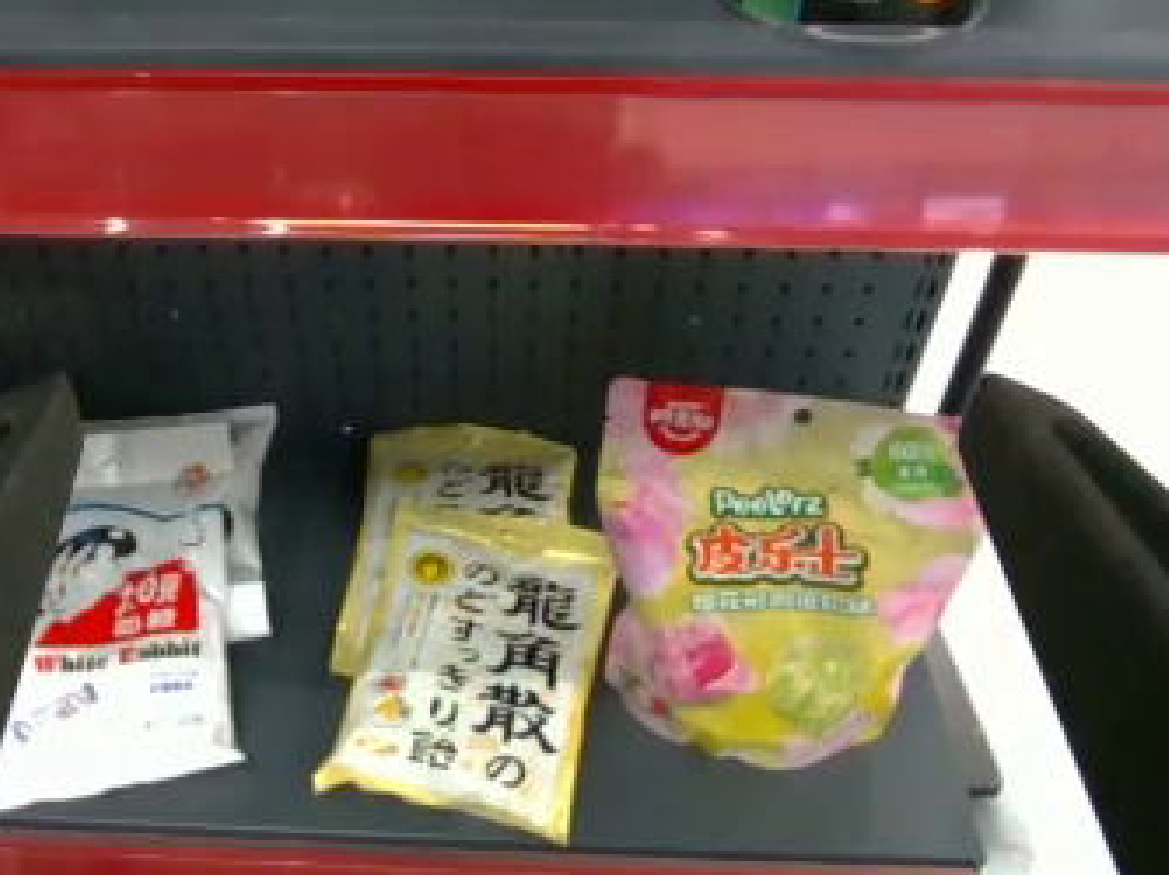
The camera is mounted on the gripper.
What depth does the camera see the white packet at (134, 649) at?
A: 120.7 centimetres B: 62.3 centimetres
B
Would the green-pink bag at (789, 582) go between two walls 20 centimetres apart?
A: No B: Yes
B
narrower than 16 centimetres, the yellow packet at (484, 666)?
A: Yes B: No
A
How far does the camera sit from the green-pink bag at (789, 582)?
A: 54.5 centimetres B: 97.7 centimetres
A
